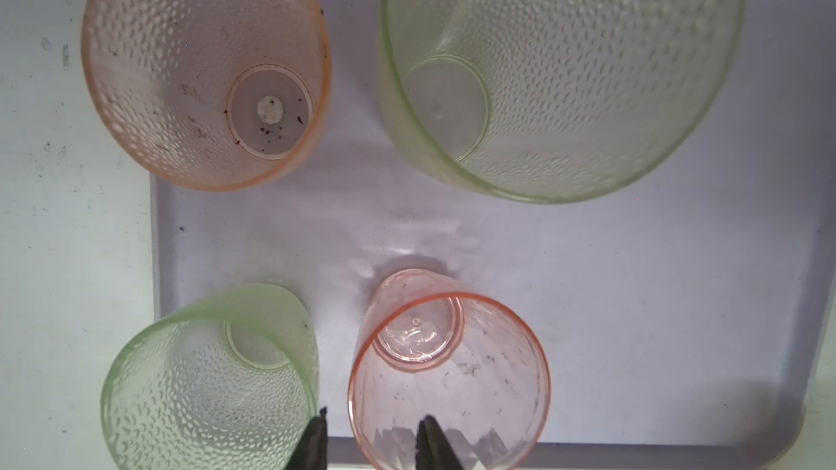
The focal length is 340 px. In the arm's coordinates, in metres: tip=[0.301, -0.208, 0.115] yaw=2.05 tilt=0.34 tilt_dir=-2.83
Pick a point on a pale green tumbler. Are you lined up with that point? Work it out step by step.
Pale green tumbler: pixel (208, 403)
Spot straight below the gripper: (356, 309)
Error right in the image ≈ -0.073 m
Error up in the image ≈ -0.032 m
Image right, in the arm's axes = (cos(yaw), sin(yaw)) = (cos(2.05), sin(2.05)) = (-0.461, 0.887)
Image up, in the arm's axes = (-sin(yaw), cos(yaw)) = (-0.887, -0.461)
Move = error right × image right + error up × image up = -0.073 × (-0.461, 0.887) + (-0.032) × (-0.887, -0.461) = (0.062, -0.050) m
Target = tip + move = (0.301, -0.208) + (0.062, -0.050) = (0.363, -0.258) m
Length of the move = √(0.062² + (-0.050)²) = 0.080 m
Lined up (within 0.02 m)? 0.080 ≥ 0.02, so no
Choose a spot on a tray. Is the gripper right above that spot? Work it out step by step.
Tray: pixel (666, 283)
Spot straight below the gripper: (356, 309)
Error right in the image ≈ 0.181 m
Error up in the image ≈ 0.012 m
Image right, in the arm's axes = (cos(yaw), sin(yaw)) = (cos(2.05), sin(2.05)) = (-0.461, 0.887)
Image up, in the arm's axes = (-sin(yaw), cos(yaw)) = (-0.887, -0.461)
Move = error right × image right + error up × image up = 0.181 × (-0.461, 0.887) + 0.012 × (-0.887, -0.461) = (-0.094, 0.155) m
Target = tip + move = (0.301, -0.208) + (-0.094, 0.155) = (0.207, -0.053) m
Length of the move = √((-0.094)² + 0.155²) = 0.181 m
Lined up (within 0.02 m)? 0.181 ≥ 0.02, so no
